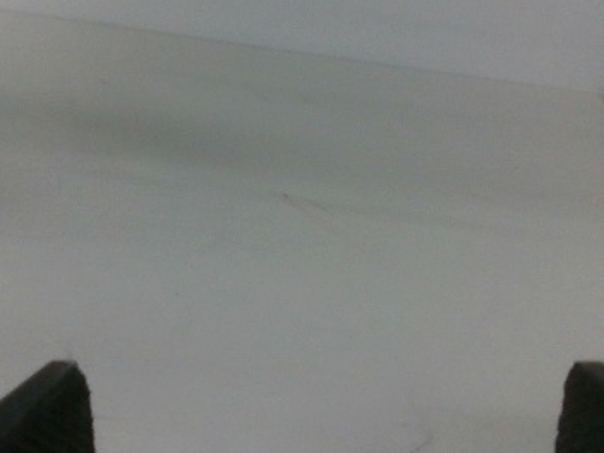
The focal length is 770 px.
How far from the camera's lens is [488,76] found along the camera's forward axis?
2.068ft

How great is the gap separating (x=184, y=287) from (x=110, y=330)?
1.74 inches

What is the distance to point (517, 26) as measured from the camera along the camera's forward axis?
0.606 metres

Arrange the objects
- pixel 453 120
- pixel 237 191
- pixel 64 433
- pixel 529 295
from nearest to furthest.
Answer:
pixel 64 433
pixel 529 295
pixel 237 191
pixel 453 120

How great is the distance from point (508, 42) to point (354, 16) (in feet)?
0.403

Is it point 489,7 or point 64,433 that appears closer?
point 64,433

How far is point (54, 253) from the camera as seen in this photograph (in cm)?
37.2

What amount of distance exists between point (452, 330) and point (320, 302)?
6.2 cm

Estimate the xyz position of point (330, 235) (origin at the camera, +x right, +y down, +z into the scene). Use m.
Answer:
(0.015, 0.005, 0.413)

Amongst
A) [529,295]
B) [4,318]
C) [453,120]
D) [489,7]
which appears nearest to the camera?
[4,318]

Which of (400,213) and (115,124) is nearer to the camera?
(400,213)

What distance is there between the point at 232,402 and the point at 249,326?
0.151 feet

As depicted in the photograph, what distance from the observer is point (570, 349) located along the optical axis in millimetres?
363

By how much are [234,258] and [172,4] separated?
30.4 centimetres

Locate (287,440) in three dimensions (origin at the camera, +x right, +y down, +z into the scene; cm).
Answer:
(-0.6, 8.1, 29.6)

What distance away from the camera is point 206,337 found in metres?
0.337

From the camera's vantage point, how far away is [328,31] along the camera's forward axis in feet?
2.021

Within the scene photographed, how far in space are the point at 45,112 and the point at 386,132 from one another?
0.225 metres

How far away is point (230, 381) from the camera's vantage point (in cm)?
31.6

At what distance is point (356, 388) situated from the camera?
1.059ft

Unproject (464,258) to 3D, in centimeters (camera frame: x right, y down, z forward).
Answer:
(8.5, 1.7, 41.2)

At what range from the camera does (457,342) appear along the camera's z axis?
356mm

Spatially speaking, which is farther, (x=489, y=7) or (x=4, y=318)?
(x=489, y=7)
